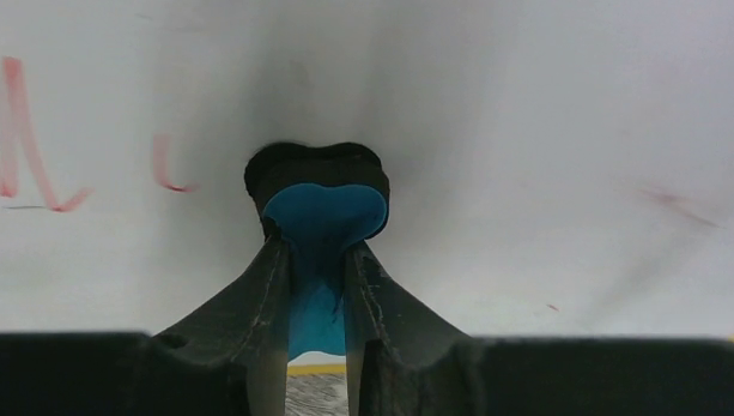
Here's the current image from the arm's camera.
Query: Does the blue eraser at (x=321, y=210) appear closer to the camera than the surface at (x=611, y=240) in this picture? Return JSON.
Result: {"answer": true}
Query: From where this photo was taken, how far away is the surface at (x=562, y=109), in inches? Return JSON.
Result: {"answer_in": 5.5}
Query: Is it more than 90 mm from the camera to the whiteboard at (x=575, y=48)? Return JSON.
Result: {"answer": true}
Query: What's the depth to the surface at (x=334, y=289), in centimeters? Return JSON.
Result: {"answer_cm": 13.9}
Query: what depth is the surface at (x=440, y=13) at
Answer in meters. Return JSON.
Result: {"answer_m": 0.119}
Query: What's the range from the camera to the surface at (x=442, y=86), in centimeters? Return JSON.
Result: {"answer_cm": 13.3}
